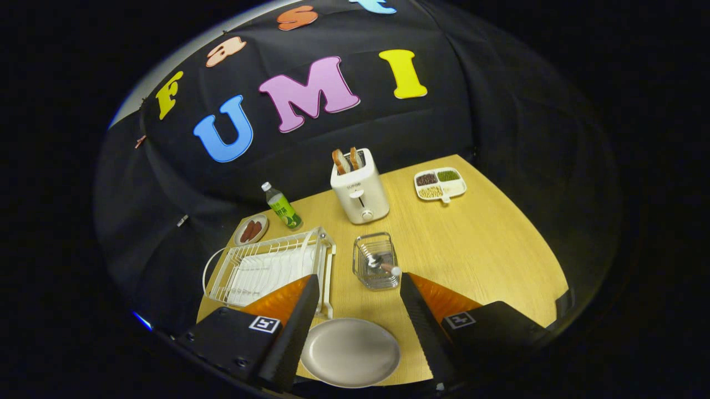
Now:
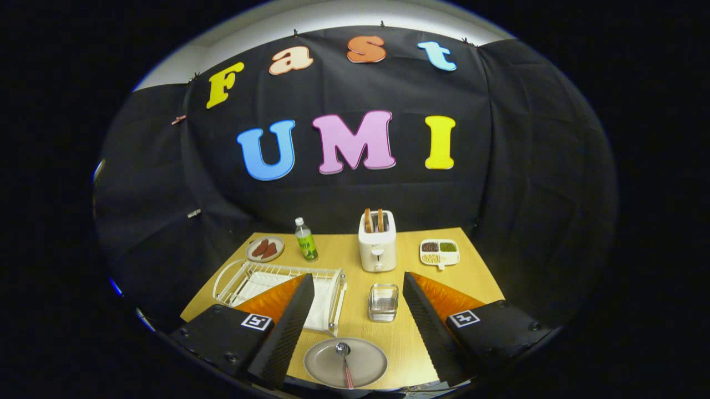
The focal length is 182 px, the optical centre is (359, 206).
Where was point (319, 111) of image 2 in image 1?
[264, 78]
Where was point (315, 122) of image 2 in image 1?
[261, 87]
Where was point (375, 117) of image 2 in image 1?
[322, 64]
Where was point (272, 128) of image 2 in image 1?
[222, 110]
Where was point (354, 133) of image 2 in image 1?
[304, 84]
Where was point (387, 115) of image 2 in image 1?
[335, 59]
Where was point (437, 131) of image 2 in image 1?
[396, 63]
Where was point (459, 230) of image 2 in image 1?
[456, 157]
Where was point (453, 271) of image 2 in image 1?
[462, 203]
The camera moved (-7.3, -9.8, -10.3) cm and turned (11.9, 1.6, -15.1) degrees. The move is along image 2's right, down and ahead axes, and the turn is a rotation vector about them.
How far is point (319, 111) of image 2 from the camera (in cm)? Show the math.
Match in image 1: (264, 78)
Lens distortion: too large to triangulate
Estimated depth ≈ 66.2 cm
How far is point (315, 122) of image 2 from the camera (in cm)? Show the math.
Match in image 1: (261, 87)
Lens distortion: too large to triangulate
Estimated depth ≈ 68.2 cm
